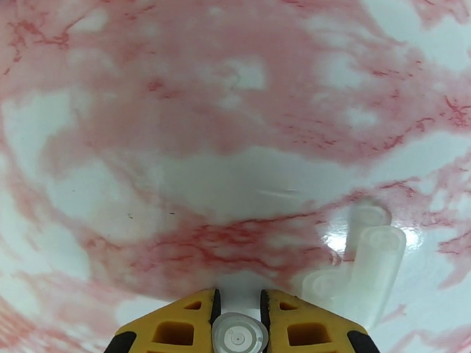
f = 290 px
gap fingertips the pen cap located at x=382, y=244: 1.9 in
